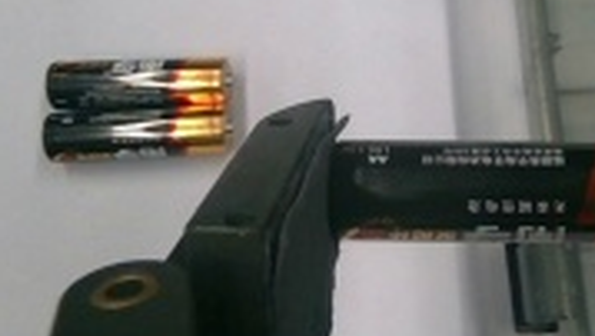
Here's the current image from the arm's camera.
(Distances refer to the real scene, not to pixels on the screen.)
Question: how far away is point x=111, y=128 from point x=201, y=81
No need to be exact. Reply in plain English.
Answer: The distance of point x=201, y=81 from point x=111, y=128 is about 3 cm.

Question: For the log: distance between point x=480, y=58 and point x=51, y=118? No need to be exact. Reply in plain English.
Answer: The distance of point x=480, y=58 from point x=51, y=118 is about 12 cm.

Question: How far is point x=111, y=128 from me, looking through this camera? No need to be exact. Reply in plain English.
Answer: Looking through the camera, point x=111, y=128 is about 21 cm away.

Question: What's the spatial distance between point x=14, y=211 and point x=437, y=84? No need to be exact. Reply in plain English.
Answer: Point x=14, y=211 and point x=437, y=84 sit about 13 cm from each other.

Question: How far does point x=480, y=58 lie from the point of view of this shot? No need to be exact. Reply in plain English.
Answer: Point x=480, y=58 appears at a camera distance of 22 cm.

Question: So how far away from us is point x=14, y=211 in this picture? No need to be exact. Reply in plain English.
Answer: In camera coordinates, point x=14, y=211 has a depth of 22 cm.

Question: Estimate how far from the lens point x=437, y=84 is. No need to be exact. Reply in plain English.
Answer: The estimated depth of point x=437, y=84 from the camera is 22 cm.

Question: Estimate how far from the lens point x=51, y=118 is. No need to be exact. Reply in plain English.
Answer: Point x=51, y=118 sits 22 cm from the camera.

